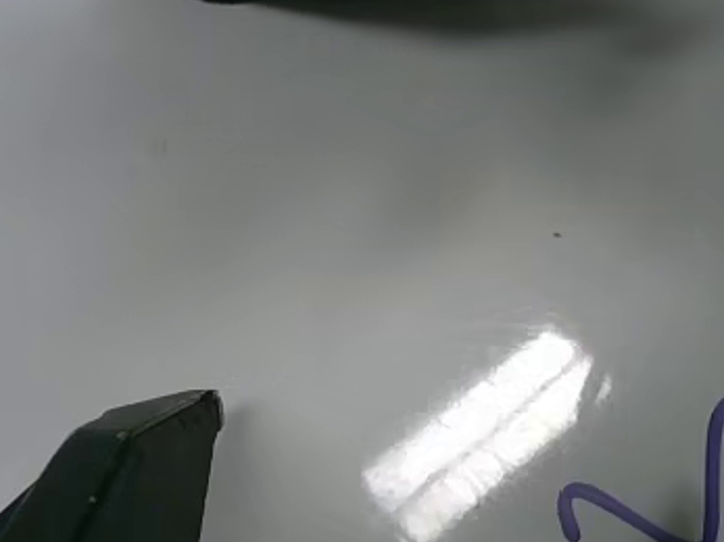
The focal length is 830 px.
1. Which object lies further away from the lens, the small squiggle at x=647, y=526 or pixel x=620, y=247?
pixel x=620, y=247
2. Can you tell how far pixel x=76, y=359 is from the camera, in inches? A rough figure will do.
approximately 5 inches
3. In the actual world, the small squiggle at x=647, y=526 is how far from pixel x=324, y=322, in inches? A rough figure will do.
approximately 2 inches
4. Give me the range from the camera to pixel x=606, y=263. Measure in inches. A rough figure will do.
approximately 5 inches
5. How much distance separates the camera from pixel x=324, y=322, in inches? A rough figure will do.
approximately 5 inches
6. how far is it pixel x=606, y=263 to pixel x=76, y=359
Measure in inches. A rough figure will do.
approximately 3 inches
